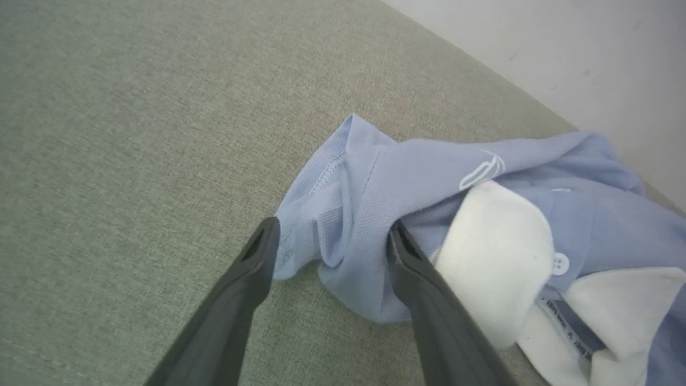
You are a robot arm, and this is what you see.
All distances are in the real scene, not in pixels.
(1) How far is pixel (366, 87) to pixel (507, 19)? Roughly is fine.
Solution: 42 cm
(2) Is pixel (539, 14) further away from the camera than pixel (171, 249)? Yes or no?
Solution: yes
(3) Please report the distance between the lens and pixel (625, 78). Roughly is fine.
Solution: 45 cm
